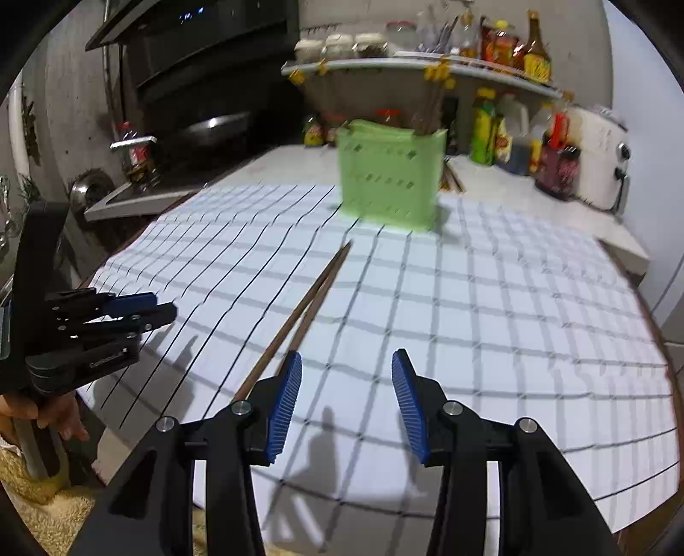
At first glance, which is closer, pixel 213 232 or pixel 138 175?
pixel 213 232

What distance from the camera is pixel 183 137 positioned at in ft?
1.899

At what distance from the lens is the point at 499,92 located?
49.7 centimetres

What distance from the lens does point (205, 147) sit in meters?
0.623

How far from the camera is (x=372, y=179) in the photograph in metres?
0.327

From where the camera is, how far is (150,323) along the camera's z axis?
16.2 cm

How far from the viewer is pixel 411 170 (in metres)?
0.292

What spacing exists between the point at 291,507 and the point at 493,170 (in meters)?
0.807

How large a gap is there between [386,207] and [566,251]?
304mm

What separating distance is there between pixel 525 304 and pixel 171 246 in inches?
19.65

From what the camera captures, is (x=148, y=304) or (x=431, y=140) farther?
(x=431, y=140)

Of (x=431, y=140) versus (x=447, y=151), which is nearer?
(x=431, y=140)

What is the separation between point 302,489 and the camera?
0.432 feet

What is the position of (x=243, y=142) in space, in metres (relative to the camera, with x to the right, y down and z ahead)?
(-0.332, -0.483, 0.705)

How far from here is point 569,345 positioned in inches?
7.44

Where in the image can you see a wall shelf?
(384,63)

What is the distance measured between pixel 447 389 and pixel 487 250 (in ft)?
0.687

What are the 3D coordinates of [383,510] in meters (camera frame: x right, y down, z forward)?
(0.023, 0.134, 0.119)
